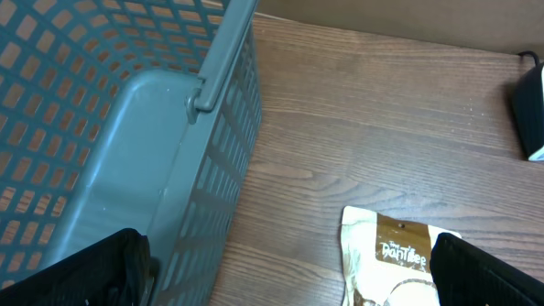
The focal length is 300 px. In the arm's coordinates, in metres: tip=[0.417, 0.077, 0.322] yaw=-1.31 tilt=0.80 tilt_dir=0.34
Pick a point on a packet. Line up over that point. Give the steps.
Packet: at (386, 243)
Going straight down, the gripper lands at: (301, 247)
Offset right in the picture ≈ 0.107 m
Offset up in the picture ≈ 0.006 m
Picture right, in the arm's axes = (cos(yaw), sin(yaw)) = (cos(-1.31), sin(-1.31)) = (0.258, -0.966)
Picture up, in the arm's axes = (-sin(yaw), cos(yaw)) = (0.966, 0.258)
Move = offset right × picture right + offset up × picture up = 0.107 × (0.258, -0.966) + 0.006 × (0.966, 0.258) = (0.033, -0.102) m
Target = tip + move = (0.417, 0.077) + (0.033, -0.102) = (0.450, -0.025) m
Length of the move = √(0.033² + (-0.102)²) = 0.107 m
Lined up before the move (within 0.02 m)? 0.107 ≥ 0.02, so no
